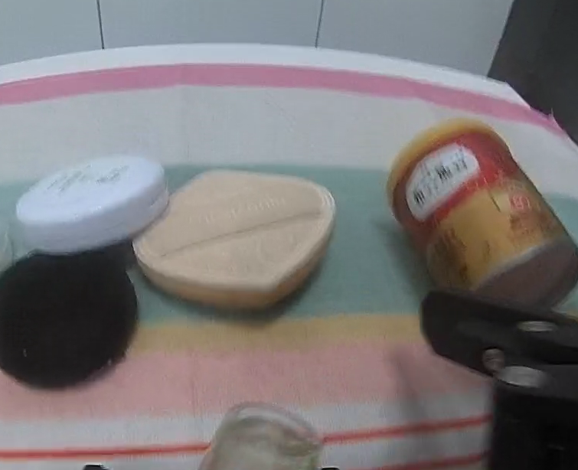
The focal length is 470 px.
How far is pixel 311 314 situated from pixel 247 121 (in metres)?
0.12

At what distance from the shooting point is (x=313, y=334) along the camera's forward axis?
0.15 metres

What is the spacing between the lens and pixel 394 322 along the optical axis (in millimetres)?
162

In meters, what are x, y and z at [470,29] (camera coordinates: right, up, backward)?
(0.437, 0.508, -0.990)

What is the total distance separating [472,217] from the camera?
14.4cm

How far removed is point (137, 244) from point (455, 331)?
10.1cm

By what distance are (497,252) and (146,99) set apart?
0.638ft

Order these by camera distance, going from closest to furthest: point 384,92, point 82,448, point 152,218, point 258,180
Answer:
1. point 82,448
2. point 152,218
3. point 258,180
4. point 384,92

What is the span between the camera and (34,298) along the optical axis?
0.13 metres

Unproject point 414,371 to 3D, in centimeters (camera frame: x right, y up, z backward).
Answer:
(4.3, -4.3, -14.9)

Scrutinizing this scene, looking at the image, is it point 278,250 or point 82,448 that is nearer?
point 82,448

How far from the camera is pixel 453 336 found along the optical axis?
0.382 ft

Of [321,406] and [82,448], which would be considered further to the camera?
[321,406]

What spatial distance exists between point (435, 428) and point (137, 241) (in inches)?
4.50

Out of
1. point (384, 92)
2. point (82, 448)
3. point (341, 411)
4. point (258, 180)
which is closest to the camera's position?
point (82, 448)

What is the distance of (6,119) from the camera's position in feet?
0.74

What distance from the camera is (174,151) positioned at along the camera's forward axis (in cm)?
21.3

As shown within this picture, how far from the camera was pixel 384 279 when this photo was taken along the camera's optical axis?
0.576 feet

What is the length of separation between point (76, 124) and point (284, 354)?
0.538ft

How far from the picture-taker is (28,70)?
0.27 m

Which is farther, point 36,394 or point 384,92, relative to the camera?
point 384,92

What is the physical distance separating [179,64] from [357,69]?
118mm

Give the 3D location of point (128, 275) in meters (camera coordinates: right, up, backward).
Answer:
(-0.052, -0.012, -0.149)
